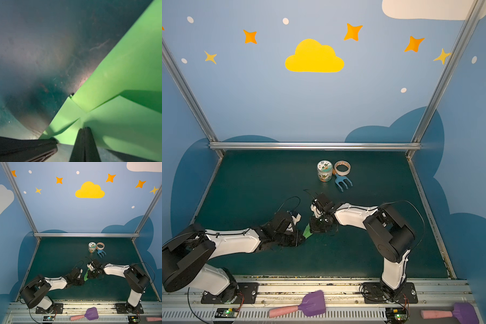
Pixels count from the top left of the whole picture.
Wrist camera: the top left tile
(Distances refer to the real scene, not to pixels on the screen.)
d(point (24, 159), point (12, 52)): 10.1 cm.
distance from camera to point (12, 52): 12.6 cm.
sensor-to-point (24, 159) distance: 9.5 cm.
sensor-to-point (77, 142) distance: 7.9 cm.
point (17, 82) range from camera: 14.1 cm.
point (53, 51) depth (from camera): 9.4 cm.
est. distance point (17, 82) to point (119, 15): 13.5 cm.
